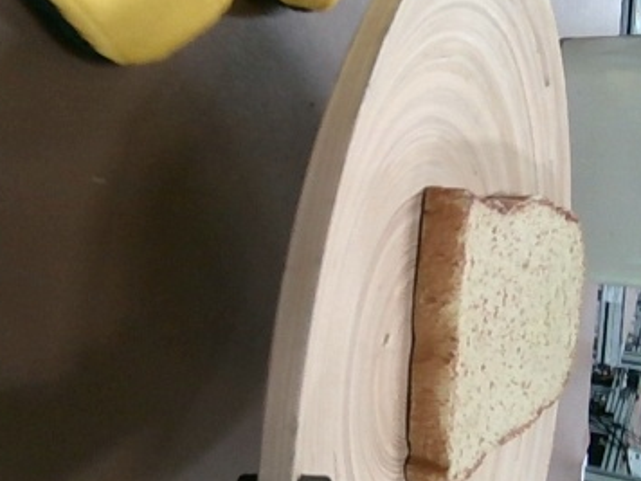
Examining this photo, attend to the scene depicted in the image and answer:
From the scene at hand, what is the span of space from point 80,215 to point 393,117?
0.097m

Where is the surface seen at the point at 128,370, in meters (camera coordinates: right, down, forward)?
(-0.062, 0.042, 0.224)

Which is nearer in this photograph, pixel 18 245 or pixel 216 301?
pixel 18 245

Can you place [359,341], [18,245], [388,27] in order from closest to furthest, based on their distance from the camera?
[388,27] → [18,245] → [359,341]

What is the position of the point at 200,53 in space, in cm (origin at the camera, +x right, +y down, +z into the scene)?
(-4.1, -6.4, 24.5)

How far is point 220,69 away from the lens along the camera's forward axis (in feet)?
0.839

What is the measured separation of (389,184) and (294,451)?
4.49 inches

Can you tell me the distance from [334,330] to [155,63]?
0.339ft

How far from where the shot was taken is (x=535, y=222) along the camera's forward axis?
0.292 meters

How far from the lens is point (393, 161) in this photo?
0.730 feet

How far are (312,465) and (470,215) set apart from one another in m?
0.108

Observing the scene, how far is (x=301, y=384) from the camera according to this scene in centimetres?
13.2

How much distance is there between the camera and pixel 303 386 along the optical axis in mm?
132

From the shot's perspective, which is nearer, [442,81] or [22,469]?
[22,469]

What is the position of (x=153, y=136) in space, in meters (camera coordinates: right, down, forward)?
(-0.054, -0.033, 0.227)

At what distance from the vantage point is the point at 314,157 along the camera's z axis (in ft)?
0.469

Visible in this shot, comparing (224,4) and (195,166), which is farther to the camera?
(195,166)

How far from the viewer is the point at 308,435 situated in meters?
0.182

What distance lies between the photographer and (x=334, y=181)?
139mm

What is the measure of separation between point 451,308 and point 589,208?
0.503 m

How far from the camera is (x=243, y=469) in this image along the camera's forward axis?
0.288 metres

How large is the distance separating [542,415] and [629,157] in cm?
39.7

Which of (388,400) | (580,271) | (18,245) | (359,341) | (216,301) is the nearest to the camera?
(18,245)
